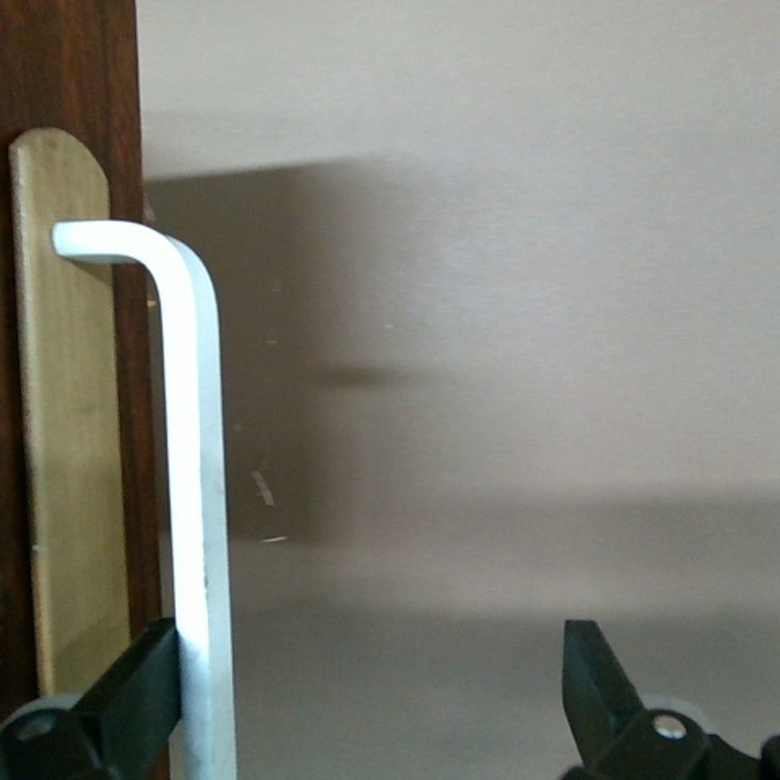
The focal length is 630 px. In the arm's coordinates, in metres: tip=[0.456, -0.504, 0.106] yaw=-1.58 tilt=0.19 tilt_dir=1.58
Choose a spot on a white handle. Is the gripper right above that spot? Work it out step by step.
White handle: pixel (195, 488)
Where the gripper would land: (444, 514)
Error right in the picture: about -0.029 m
Error up in the picture: about 0.047 m
Picture right, in the arm's axes = (cos(yaw), sin(yaw)) = (cos(-1.58), sin(-1.58)) = (-0.009, -1.000)
Picture up, in the arm's axes = (-sin(yaw), cos(yaw)) = (1.000, -0.009)
Move = error right * picture right + error up * picture up = -0.029 * (-0.009, -1.000) + 0.047 * (1.000, -0.009) = (0.047, 0.029) m
Goal = tip + move = (0.456, -0.504) + (0.047, 0.029) = (0.503, -0.475) m
Distance to move = sqrt(0.047^2 + 0.029^2) = 0.055 m
Lined up (within 0.02 m)? 0.055 >= 0.02, so no
